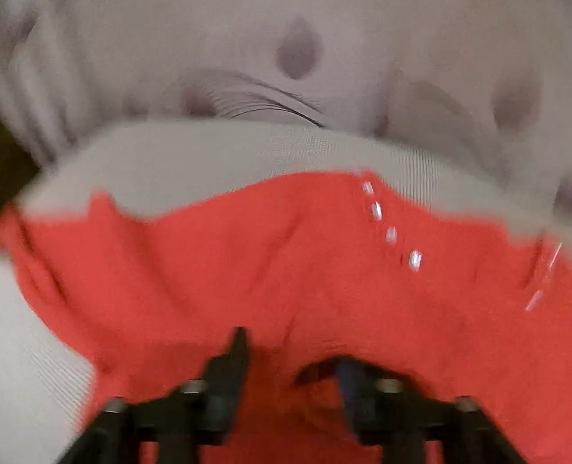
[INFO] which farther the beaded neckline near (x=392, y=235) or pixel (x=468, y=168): Pixel (x=468, y=168).
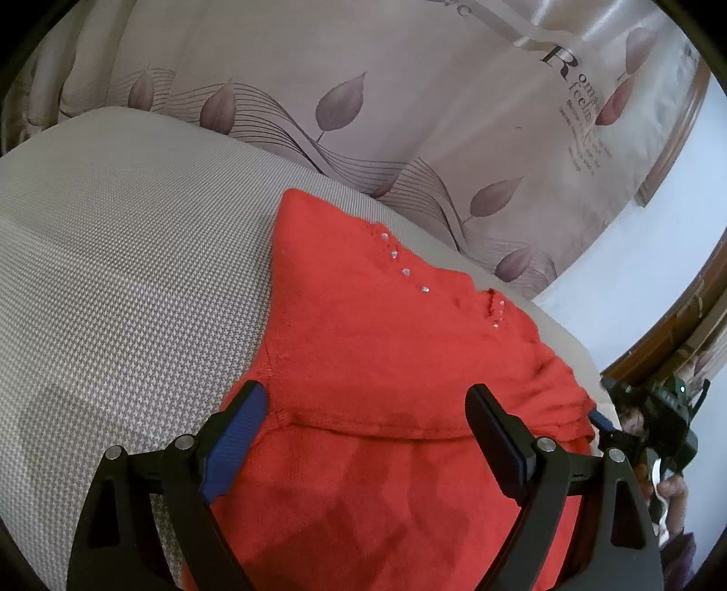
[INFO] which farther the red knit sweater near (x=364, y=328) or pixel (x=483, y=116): Pixel (x=483, y=116).
